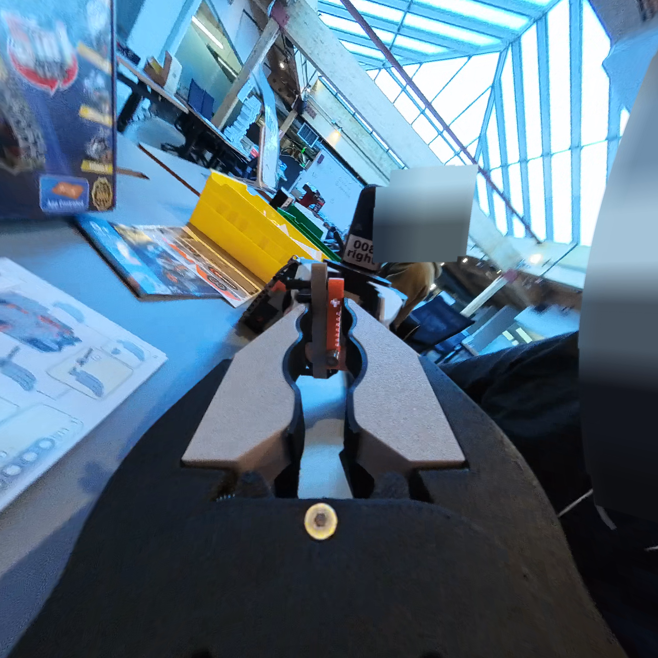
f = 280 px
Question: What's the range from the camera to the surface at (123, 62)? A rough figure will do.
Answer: 172 cm

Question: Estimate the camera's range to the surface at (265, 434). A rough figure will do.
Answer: 7 cm

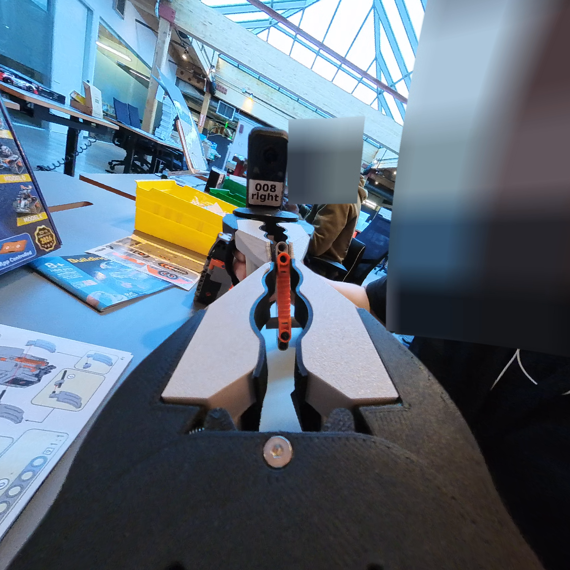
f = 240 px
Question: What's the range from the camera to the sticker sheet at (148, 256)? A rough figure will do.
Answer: 44 cm

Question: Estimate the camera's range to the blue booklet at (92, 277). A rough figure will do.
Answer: 32 cm

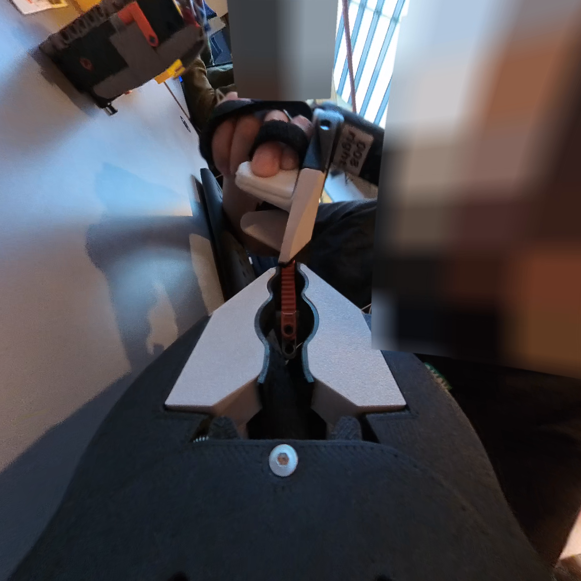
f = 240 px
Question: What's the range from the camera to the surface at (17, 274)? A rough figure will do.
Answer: 10 cm

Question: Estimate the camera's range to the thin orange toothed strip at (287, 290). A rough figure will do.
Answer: 14 cm

